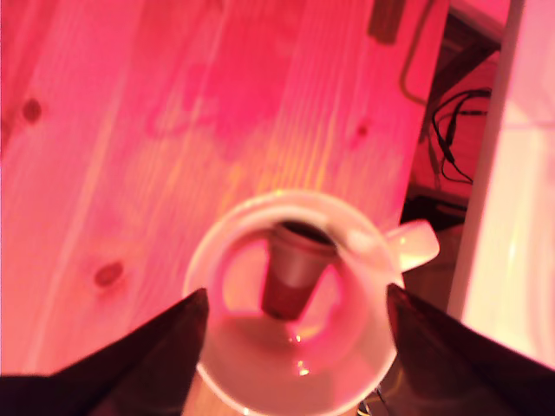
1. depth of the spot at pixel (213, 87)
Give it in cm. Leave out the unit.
24
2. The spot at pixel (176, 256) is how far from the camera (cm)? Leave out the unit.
22
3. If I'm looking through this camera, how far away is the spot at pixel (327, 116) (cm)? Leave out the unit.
24
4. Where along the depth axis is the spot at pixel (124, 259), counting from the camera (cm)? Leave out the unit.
22
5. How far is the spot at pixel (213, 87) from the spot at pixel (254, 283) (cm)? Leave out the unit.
12
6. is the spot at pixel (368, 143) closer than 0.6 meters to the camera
yes
